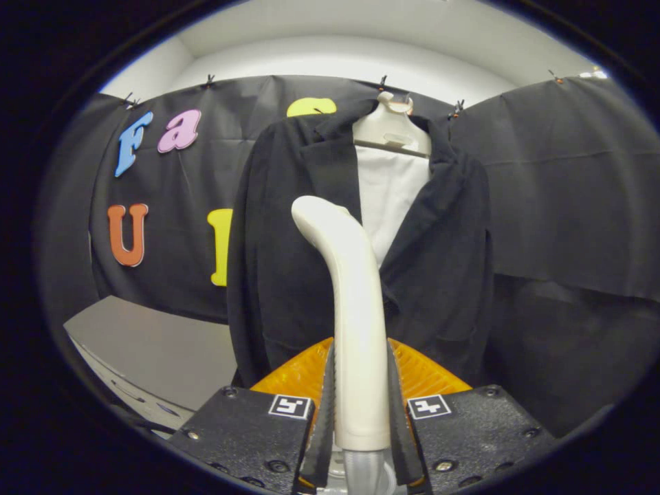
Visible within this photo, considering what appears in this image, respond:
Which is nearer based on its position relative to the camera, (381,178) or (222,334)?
(381,178)

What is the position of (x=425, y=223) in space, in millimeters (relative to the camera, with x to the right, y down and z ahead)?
(114, -34, 250)

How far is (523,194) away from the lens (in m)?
0.40

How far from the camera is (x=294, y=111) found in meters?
0.64

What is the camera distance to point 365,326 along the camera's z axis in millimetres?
110

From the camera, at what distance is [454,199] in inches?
10.26

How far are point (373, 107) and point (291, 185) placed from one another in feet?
0.72

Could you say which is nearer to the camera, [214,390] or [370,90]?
[214,390]

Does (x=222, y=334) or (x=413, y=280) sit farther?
(x=222, y=334)

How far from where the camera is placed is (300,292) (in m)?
0.25

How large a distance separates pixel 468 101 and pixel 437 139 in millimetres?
966

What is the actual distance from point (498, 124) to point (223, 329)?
1.06 meters

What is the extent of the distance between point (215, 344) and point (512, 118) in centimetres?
107.0

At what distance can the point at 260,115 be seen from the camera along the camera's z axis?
63.0 cm

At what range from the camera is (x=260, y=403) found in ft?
0.20

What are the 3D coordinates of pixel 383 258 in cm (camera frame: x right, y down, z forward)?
(6.2, 1.4, 25.5)

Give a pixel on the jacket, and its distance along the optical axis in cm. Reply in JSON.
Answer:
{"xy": [442, 260], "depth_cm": 26.6}

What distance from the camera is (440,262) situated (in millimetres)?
265

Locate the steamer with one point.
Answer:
[353,302]
